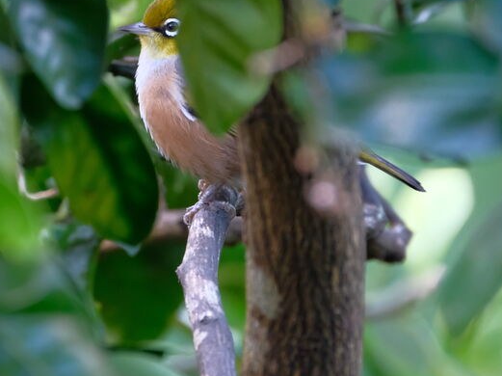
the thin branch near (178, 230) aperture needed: 0.4 in
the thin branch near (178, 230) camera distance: 18.7 in
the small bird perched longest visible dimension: 4.8 in
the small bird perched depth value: 22.2 in
